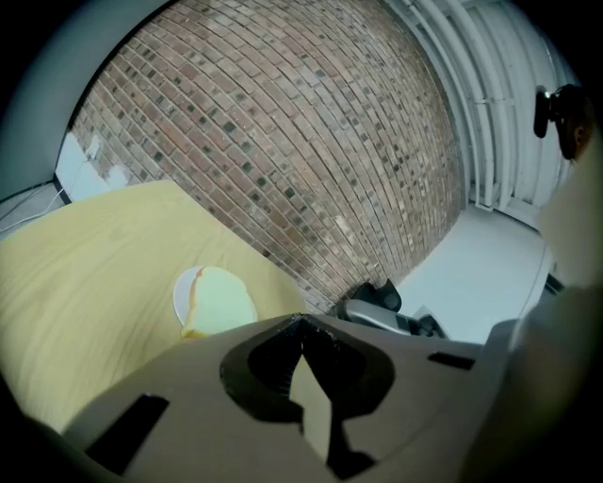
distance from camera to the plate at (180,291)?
The plate at (180,291) sits about 17.2 cm away.
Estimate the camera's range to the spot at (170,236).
Approximately 22.6 cm.
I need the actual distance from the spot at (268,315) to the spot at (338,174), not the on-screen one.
It comes to 67.4 cm.
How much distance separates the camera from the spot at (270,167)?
Approximately 57.4 cm.
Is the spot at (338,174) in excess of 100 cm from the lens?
Nope.
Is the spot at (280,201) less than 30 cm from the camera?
Nope.
